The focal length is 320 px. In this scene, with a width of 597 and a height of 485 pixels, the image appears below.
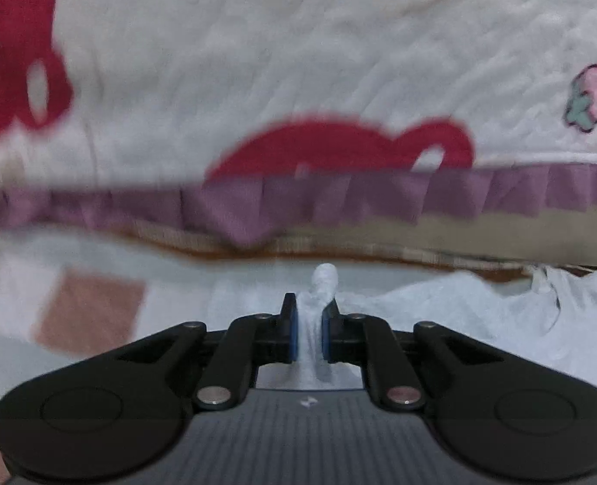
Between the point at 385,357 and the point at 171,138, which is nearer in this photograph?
the point at 385,357

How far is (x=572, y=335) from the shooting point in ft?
0.71

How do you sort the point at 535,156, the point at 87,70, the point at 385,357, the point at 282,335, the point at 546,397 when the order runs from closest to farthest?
1. the point at 546,397
2. the point at 385,357
3. the point at 282,335
4. the point at 87,70
5. the point at 535,156

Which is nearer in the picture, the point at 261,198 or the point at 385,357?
the point at 385,357

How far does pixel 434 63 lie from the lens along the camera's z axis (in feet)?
0.57

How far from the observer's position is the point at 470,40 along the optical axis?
0.16m

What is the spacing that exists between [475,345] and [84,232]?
0.27 meters

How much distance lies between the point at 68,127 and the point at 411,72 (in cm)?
24.8

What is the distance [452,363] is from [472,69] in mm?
197

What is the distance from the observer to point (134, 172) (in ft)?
0.69

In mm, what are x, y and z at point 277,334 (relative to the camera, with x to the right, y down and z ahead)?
(-7, 29, 99)

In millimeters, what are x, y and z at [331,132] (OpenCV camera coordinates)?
(21, -72, 202)

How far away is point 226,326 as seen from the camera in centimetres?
18.9

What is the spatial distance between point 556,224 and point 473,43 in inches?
8.44

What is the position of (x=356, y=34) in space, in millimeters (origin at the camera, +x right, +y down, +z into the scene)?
(35, -126, 165)

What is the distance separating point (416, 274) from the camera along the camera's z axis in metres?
0.26

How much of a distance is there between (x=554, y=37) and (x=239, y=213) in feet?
0.94

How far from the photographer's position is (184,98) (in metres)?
0.19

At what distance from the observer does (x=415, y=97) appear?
0.617 feet

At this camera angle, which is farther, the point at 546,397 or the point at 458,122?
the point at 458,122

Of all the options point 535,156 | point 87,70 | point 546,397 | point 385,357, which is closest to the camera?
point 546,397

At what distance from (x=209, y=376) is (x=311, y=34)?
18.5 cm

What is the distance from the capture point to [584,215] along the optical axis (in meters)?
0.25
